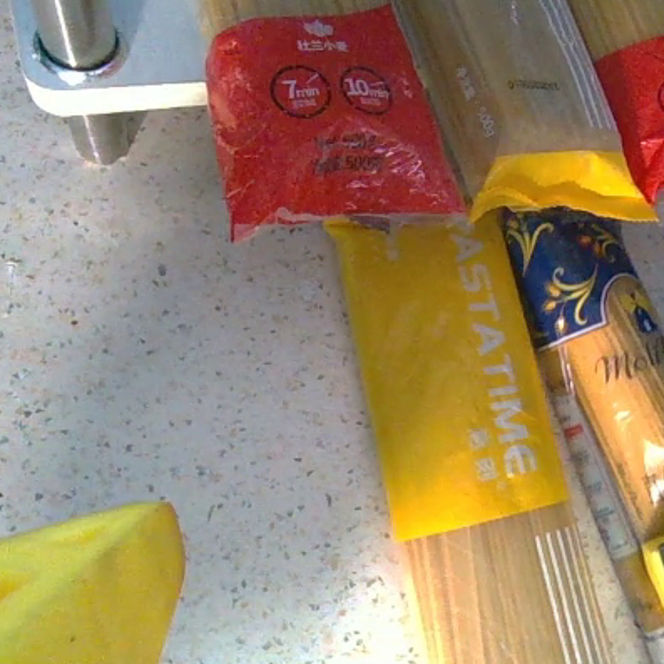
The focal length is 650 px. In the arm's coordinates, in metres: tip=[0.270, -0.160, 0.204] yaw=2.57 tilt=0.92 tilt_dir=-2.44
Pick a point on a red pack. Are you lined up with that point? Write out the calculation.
Red pack: pixel (320, 107)
Where the gripper would land if it went straight down: (272, 559)
Error right in the image ≈ -0.010 m (as if seen from straight overhead; perspective puts the point's pixel right of the landing spot)
Error up in the image ≈ 0.146 m
Image right, in the arm's axes = (cos(yaw), sin(yaw)) = (cos(2.57), sin(2.57)) = (-0.841, 0.541)
Image up, in the arm's axes = (-sin(yaw), cos(yaw)) = (-0.541, -0.841)
Move = error right × image right + error up × image up = -0.010 × (-0.841, 0.541) + 0.146 × (-0.541, -0.841) = (-0.071, -0.128) m
Goal = tip + move = (0.270, -0.160) + (-0.071, -0.128) = (0.199, -0.288) m
Length of the move = √((-0.071)² + (-0.128)²) = 0.146 m
Lined up (within 0.02 m)? 0.146 ≥ 0.02, so no
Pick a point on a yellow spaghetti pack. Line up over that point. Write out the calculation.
Yellow spaghetti pack: pixel (517, 96)
Where the gripper would land if it went straight down: (272, 559)
Error right in the image ≈ 0.068 m
Error up in the image ≈ 0.172 m
Image right, in the arm's axes = (cos(yaw), sin(yaw)) = (cos(2.57), sin(2.57)) = (-0.841, 0.541)
Image up, in the arm's axes = (-sin(yaw), cos(yaw)) = (-0.541, -0.841)
Move = error right × image right + error up × image up = 0.068 × (-0.841, 0.541) + 0.172 × (-0.541, -0.841) = (-0.150, -0.108) m
Goal = tip + move = (0.270, -0.160) + (-0.150, -0.108) = (0.120, -0.268) m
Length of the move = √((-0.150)² + (-0.108)²) = 0.185 m
Lined up before moving (within 0.02 m)? 0.185 ≥ 0.02, so no
